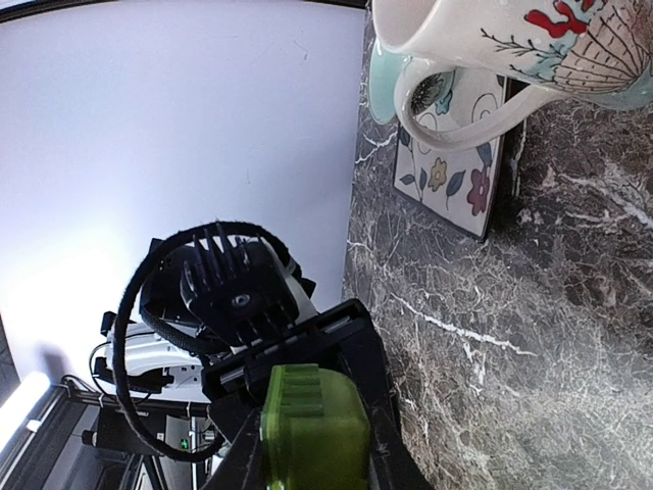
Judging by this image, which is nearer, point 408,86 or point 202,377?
point 408,86

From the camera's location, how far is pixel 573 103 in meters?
0.167

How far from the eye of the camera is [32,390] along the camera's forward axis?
0.627m

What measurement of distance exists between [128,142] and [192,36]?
0.877 ft

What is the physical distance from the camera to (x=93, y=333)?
737 millimetres

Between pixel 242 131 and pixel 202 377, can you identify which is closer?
pixel 202 377

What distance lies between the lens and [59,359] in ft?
2.415

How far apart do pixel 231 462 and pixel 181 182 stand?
2.327 feet

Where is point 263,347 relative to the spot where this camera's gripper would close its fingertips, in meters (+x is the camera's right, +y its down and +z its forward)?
(-0.029, 0.003, 0.090)

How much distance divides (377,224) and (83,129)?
65.7 centimetres

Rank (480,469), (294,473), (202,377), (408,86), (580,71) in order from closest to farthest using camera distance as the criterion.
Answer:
1. (294,473)
2. (580,71)
3. (408,86)
4. (202,377)
5. (480,469)

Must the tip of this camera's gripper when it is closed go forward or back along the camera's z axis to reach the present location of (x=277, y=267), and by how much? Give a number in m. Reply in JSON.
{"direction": "forward", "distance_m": 0.036}

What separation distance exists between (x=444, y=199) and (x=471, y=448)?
0.758 ft

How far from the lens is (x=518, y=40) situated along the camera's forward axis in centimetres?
9.3

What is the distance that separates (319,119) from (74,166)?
55.8 centimetres

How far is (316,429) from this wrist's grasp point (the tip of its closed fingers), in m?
0.028

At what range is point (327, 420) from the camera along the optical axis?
0.230 feet

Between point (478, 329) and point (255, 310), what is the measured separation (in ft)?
0.711

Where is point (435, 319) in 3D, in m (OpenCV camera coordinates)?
(0.125, 0.077, 0.350)

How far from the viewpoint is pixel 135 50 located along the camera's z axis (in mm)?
609

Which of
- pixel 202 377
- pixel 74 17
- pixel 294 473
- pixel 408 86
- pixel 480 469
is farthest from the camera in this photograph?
pixel 74 17

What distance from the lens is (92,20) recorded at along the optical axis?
56.7 centimetres

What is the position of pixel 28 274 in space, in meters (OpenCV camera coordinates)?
(-0.726, 0.071, 0.670)

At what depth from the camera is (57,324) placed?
0.714m

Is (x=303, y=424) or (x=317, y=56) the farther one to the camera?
(x=317, y=56)

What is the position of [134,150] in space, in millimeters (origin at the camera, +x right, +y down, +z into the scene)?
(-391, -203, 661)

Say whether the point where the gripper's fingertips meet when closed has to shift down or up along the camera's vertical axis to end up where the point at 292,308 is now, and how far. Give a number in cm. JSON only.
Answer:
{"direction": "up", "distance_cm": 2.5}
